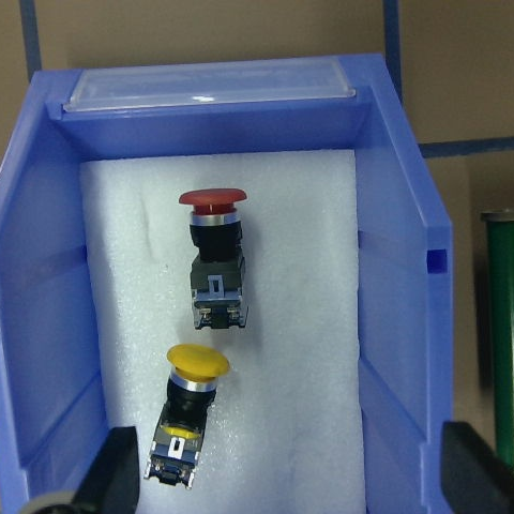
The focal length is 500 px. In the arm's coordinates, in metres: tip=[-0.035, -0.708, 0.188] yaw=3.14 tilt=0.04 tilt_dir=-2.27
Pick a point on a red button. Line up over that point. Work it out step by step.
Red button: at (214, 257)
Spot straight below the gripper: (261, 327)
Error right in the picture ~ -0.027 m
Error up in the picture ~ 0.049 m
Picture right, in the arm's axes = (cos(yaw), sin(yaw)) = (cos(3.14), sin(3.14)) = (-1.000, 0.002)
Picture up, in the arm's axes = (-sin(yaw), cos(yaw)) = (-0.002, -1.000)
Move = error right * picture right + error up * picture up = -0.027 * (-1.000, 0.002) + 0.049 * (-0.002, -1.000) = (0.027, -0.049) m
New position = tip + move = (-0.035, -0.708) + (0.027, -0.049) = (-0.008, -0.757) m
Distance to move = sqrt(0.027**2 + (-0.049)**2) = 0.056 m
Already lined up (within 0.02 m)? 0.056 >= 0.02, so no
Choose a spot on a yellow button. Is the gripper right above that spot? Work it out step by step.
Yellow button: at (189, 402)
Spot straight below the gripper: (261, 327)
Error right in the picture ~ -0.045 m
Error up in the picture ~ -0.037 m
Picture right, in the arm's axes = (cos(yaw), sin(yaw)) = (cos(3.14), sin(3.14)) = (-1.000, 0.002)
Picture up, in the arm's axes = (-sin(yaw), cos(yaw)) = (-0.002, -1.000)
Move = error right * picture right + error up * picture up = -0.045 * (-1.000, 0.002) + (-0.037) * (-0.002, -1.000) = (0.045, 0.037) m
New position = tip + move = (-0.035, -0.708) + (0.045, 0.037) = (0.010, -0.671) m
Distance to move = sqrt(0.045**2 + 0.037**2) = 0.058 m
Lined up (within 0.02 m)? 0.058 >= 0.02, so no
